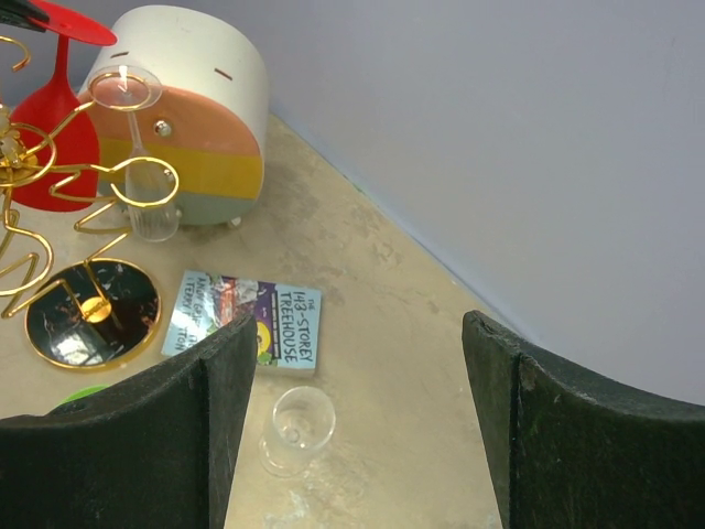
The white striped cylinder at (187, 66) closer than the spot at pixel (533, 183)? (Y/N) Y
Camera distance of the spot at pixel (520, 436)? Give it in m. Around 0.096 metres.
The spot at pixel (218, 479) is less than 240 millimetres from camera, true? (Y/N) Y
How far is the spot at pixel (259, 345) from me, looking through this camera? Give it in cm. Looks like 58.3 centimetres.
